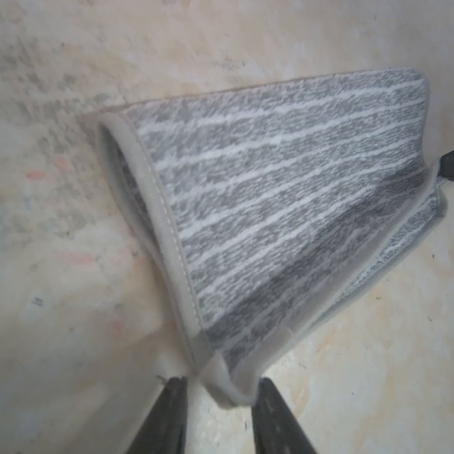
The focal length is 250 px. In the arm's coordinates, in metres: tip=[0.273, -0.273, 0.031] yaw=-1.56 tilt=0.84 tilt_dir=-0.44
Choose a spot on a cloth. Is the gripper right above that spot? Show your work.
Cloth: at (277, 194)
Where the gripper would land: (193, 369)
Gap right in the picture ≈ 0.037 m
Gap up in the picture ≈ 0.074 m
Picture right, in the arm's axes = (cos(yaw), sin(yaw)) = (cos(-1.56), sin(-1.56)) = (0.011, -1.000)
Picture up, in the arm's axes = (-sin(yaw), cos(yaw)) = (1.000, 0.011)
Move = gap right × picture right + gap up × picture up = 0.037 × (0.011, -1.000) + 0.074 × (1.000, 0.011) = (0.074, -0.036) m
Target = tip + move = (0.273, -0.273) + (0.074, -0.036) = (0.347, -0.309) m
Length of the move = √(0.074² + (-0.036)²) = 0.082 m
Lined up (within 0.02 m)? 0.082 ≥ 0.02, so no
